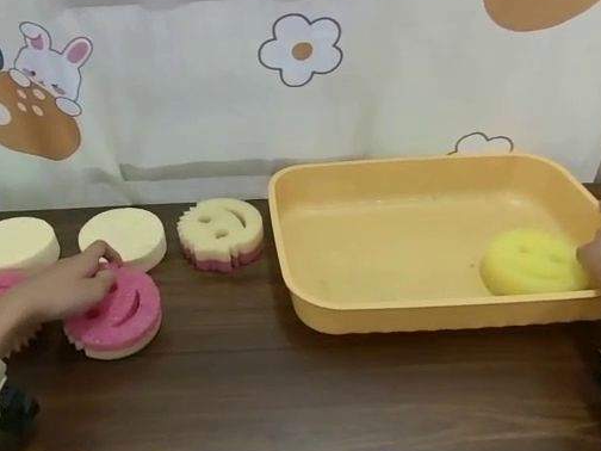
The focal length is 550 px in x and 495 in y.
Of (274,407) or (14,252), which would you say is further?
(14,252)

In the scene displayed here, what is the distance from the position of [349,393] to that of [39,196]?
0.472 m

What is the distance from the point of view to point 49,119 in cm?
58.9

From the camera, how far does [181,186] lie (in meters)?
0.700

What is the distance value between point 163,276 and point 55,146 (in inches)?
8.46

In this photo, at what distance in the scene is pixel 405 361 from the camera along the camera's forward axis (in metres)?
0.563

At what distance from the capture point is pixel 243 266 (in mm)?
640

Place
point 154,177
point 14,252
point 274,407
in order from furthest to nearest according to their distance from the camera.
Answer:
point 154,177 → point 14,252 → point 274,407

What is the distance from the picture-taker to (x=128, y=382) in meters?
0.520

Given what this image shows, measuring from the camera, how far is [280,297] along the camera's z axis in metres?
0.614

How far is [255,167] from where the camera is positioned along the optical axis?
686 millimetres

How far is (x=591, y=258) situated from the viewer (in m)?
0.568

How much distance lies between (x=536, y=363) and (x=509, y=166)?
11.35 inches

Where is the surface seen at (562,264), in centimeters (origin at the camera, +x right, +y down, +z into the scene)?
(26.4, 4.1, 61.0)

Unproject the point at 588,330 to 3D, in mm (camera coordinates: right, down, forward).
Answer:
(272, 109, 584)

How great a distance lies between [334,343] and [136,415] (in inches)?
7.98

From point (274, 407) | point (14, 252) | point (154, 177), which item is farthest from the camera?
point (154, 177)

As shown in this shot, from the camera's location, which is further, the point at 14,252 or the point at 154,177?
the point at 154,177

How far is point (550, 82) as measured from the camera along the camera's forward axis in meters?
0.653

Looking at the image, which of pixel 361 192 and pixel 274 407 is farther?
pixel 361 192

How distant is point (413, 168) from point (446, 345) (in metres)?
0.250

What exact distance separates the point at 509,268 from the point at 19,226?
546mm

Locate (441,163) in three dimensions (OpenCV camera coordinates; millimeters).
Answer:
(174, -87, 716)
